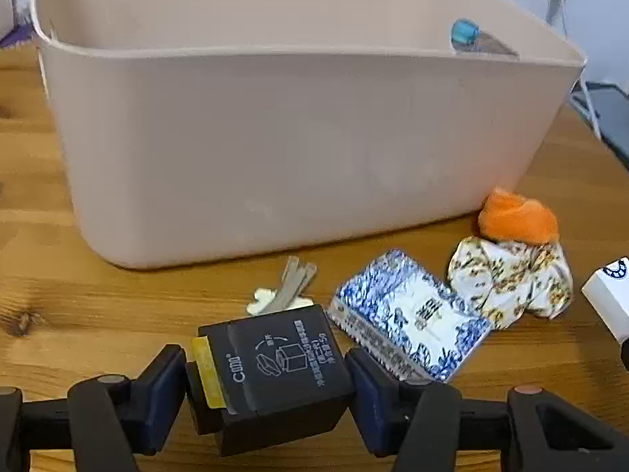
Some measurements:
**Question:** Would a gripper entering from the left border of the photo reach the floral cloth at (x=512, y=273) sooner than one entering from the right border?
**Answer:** no

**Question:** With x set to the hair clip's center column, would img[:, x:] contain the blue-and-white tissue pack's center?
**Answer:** yes

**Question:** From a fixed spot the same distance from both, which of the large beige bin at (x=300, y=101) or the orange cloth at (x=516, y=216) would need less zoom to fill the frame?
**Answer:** the large beige bin

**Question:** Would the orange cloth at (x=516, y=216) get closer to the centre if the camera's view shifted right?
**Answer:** yes

